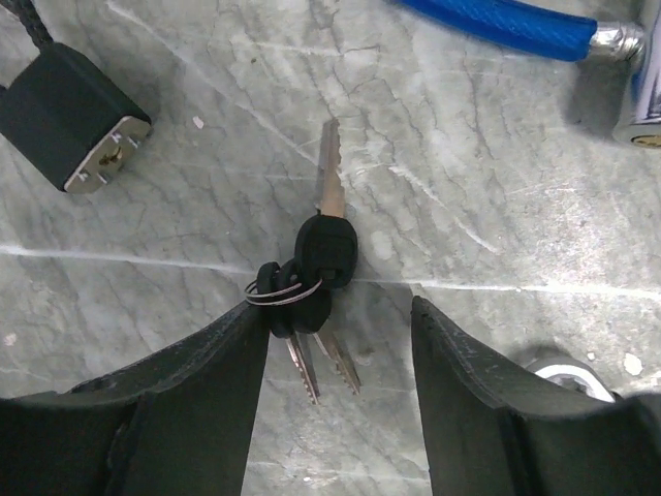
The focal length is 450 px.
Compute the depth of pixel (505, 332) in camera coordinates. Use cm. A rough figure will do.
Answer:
About 15 centimetres.
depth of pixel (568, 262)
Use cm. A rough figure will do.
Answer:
About 15 centimetres.
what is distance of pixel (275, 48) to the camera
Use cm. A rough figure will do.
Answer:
About 15 centimetres.
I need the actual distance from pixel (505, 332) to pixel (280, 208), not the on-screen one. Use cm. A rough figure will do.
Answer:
About 9 centimetres.
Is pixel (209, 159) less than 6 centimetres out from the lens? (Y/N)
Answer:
N.
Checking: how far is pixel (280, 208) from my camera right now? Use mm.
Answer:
About 154 millimetres.
